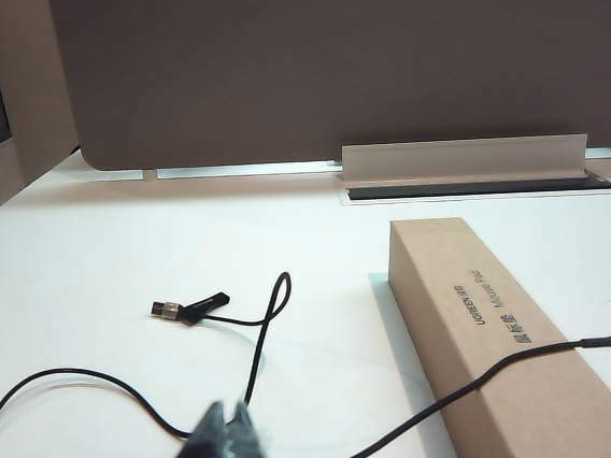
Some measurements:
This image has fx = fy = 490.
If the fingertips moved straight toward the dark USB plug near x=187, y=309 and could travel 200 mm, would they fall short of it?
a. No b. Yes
b.
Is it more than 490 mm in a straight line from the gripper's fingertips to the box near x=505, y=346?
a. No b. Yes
a.
